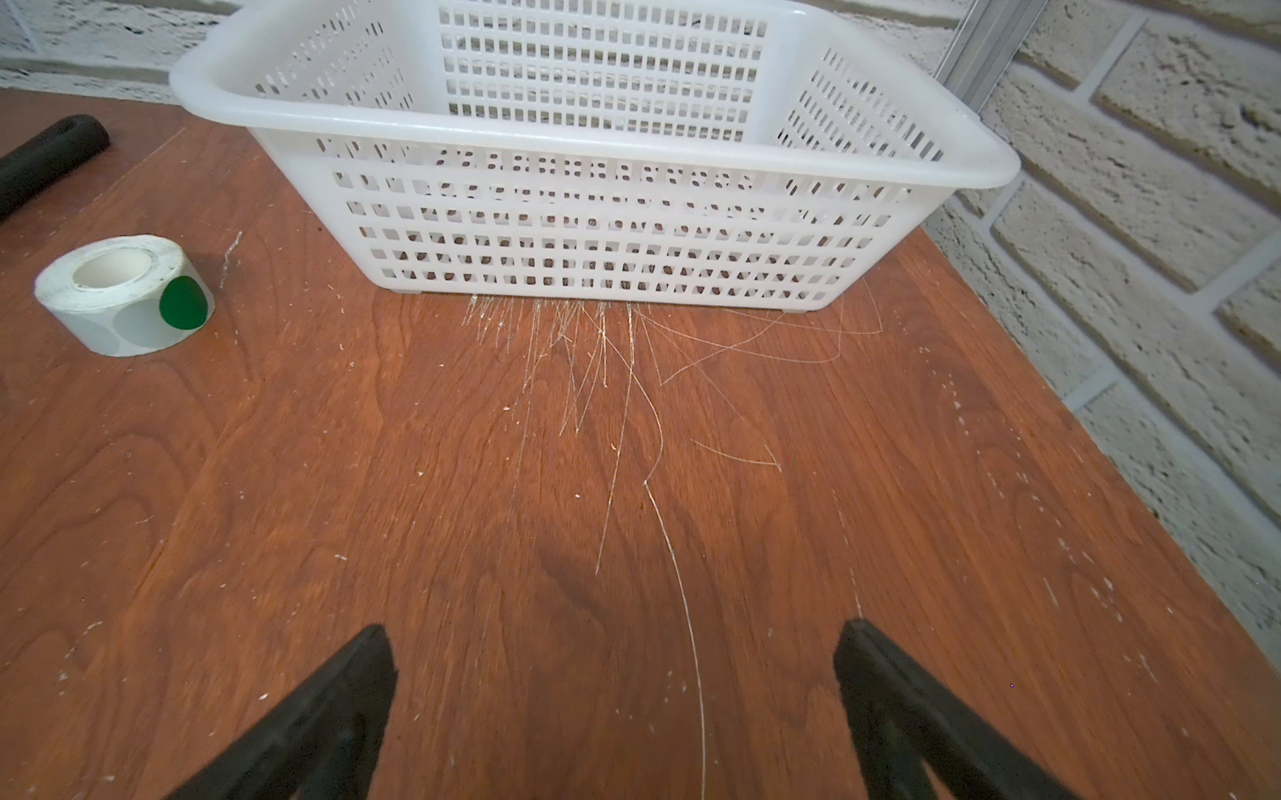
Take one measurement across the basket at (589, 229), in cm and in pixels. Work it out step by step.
Actual size ≈ 31.3 cm
Opposite edges: (269, 156), (1018, 156)
Size in pixels = 1018 - 269 = 749 px
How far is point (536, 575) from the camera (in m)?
0.174
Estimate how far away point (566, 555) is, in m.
0.180
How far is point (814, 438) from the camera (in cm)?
22.9
